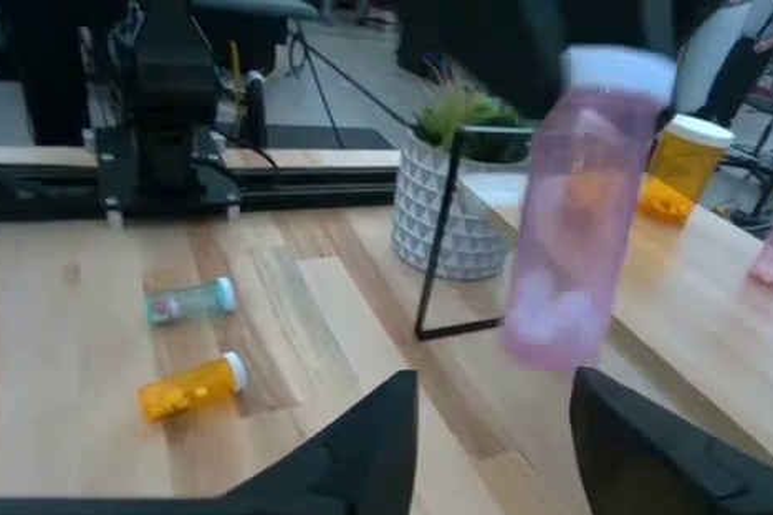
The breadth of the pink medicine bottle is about 0.9 in.
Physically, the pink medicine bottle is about 2.5 in in length.
